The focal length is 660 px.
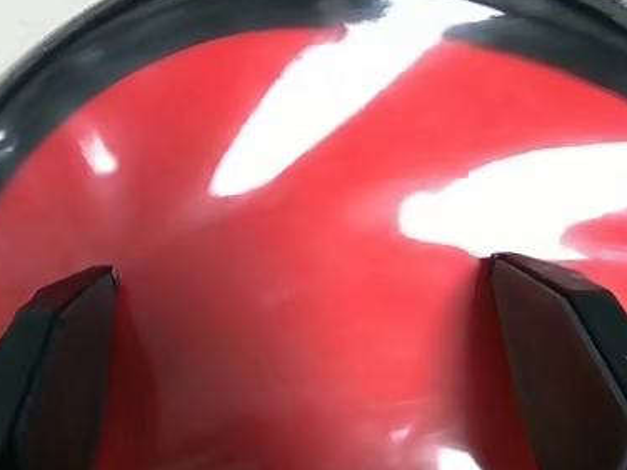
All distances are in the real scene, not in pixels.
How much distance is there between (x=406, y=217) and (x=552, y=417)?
0.04 metres

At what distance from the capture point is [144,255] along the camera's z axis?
0.400ft

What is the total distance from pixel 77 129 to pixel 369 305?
0.217 ft

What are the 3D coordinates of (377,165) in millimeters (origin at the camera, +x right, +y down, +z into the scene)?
(12, -13, 129)

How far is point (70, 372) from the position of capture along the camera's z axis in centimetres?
9.3

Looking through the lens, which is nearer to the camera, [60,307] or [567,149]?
[60,307]

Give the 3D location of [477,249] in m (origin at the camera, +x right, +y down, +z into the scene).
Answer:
(0.030, 0.003, 0.126)

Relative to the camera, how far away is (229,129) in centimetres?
12.9

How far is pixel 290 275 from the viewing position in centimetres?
12.2

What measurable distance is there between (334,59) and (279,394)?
2.63 inches

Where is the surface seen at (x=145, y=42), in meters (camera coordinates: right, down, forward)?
(-0.034, -0.039, 0.134)

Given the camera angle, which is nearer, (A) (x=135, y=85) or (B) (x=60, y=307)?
(B) (x=60, y=307)

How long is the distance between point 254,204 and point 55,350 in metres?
0.05

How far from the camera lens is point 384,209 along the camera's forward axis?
0.415ft

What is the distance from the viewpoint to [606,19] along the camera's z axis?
14.5cm

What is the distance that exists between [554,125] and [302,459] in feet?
0.26

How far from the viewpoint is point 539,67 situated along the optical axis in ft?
0.45

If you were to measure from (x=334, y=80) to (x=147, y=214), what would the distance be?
0.149 feet

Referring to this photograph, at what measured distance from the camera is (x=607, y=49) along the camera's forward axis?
14.1 cm

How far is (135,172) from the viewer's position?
0.13 m
